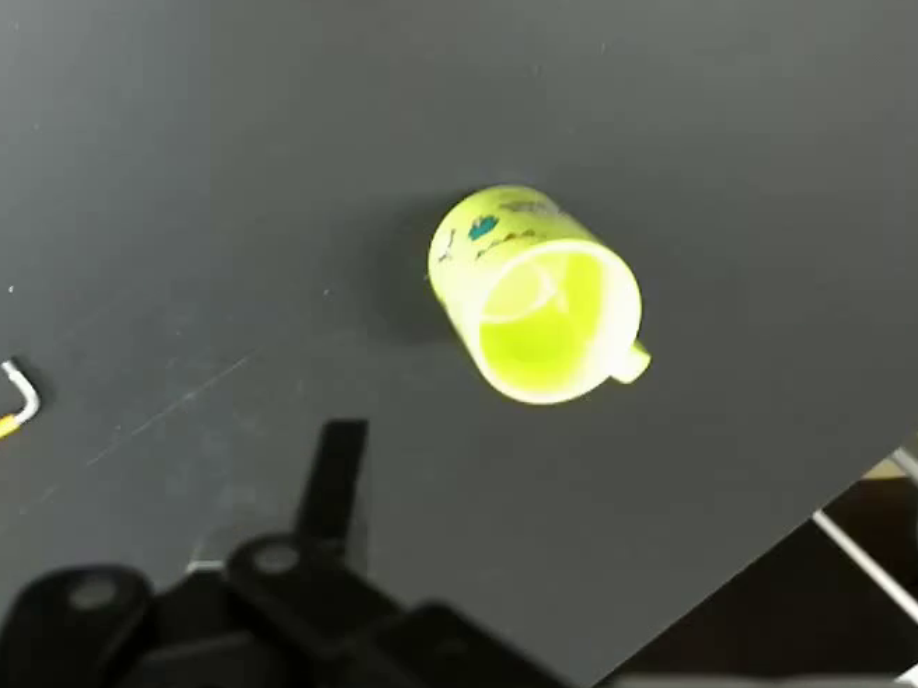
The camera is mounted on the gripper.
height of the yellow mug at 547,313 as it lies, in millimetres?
96 millimeters.
